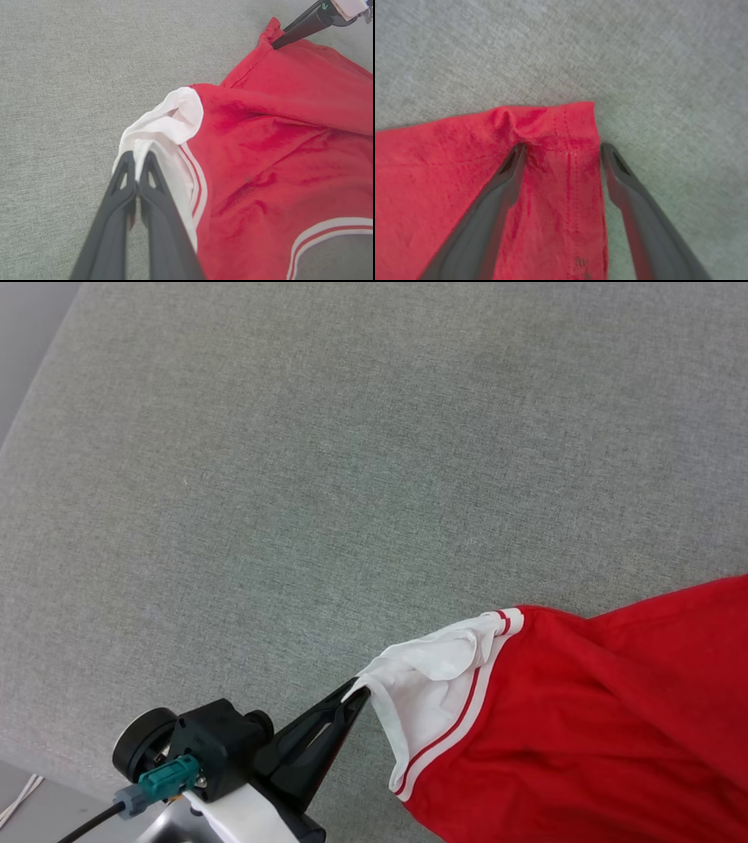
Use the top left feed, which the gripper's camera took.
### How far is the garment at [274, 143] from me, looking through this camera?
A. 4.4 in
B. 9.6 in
B

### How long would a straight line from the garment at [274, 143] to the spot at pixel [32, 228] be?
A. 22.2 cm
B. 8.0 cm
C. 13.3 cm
A

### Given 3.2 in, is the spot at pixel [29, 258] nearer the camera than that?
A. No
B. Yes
A

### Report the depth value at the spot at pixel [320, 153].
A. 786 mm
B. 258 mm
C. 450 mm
B

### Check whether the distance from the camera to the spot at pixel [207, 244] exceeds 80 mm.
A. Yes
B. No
A

